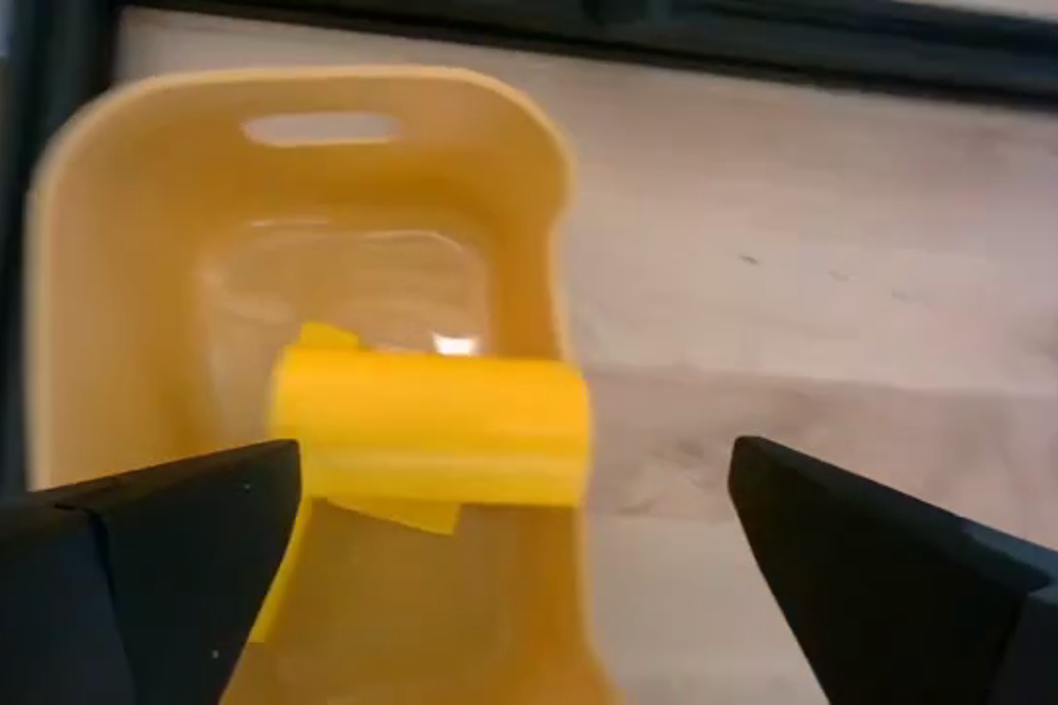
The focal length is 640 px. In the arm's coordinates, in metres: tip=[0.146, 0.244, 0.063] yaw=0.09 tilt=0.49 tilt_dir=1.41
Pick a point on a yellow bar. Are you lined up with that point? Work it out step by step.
Yellow bar: at (428, 431)
Going straight down, the gripper lands at: (490, 464)
Offset right in the picture: about -0.013 m
Offset up in the picture: about 0.006 m
Picture right, in the arm's axes = (cos(yaw), sin(yaw)) = (cos(0.09), sin(0.09)) = (0.996, 0.090)
Picture up, in the arm's axes = (-sin(yaw), cos(yaw)) = (-0.090, 0.996)
Move = offset right * picture right + offset up * picture up = -0.013 * (0.996, 0.090) + 0.006 * (-0.090, 0.996) = (-0.013, 0.005) m
Goal = tip + move = (0.146, 0.244) + (-0.013, 0.005) = (0.133, 0.249) m
Distance to move = sqrt((-0.013)^2 + 0.005^2) = 0.014 m
Lined up (within 0.02 m)? 0.014 < 0.02, so yes
